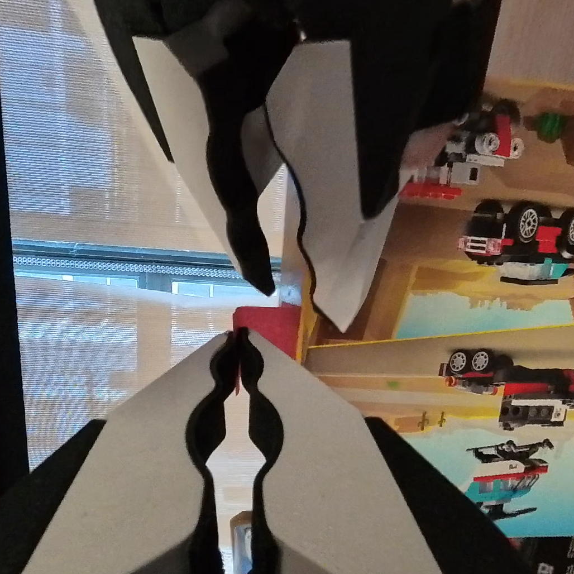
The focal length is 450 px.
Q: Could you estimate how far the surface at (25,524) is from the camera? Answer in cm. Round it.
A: Roughly 6cm
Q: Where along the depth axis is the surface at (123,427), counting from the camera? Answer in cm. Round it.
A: Roughly 9cm
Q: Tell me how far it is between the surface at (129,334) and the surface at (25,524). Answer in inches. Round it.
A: Roughly 25in
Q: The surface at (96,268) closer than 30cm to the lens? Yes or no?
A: No
